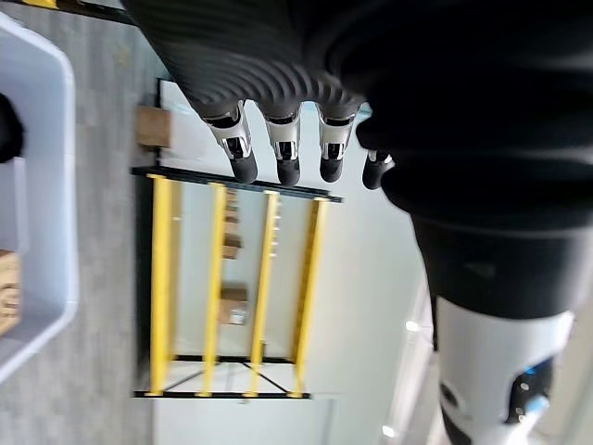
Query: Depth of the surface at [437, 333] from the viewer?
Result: 6.8 cm
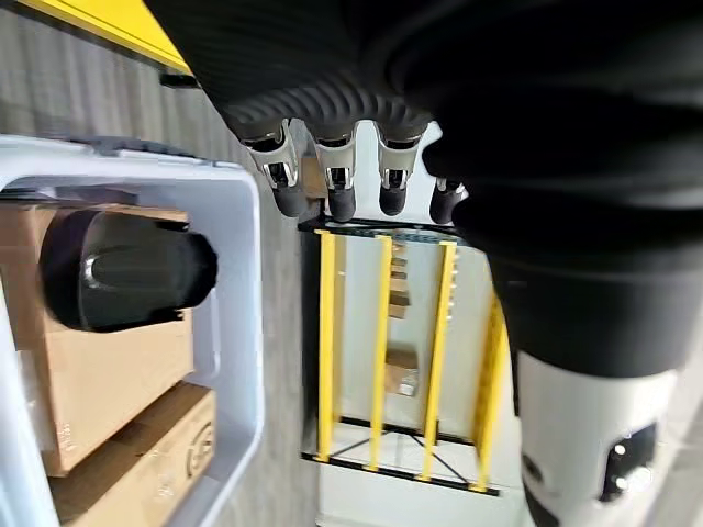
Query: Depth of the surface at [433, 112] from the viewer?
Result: 6.3 cm
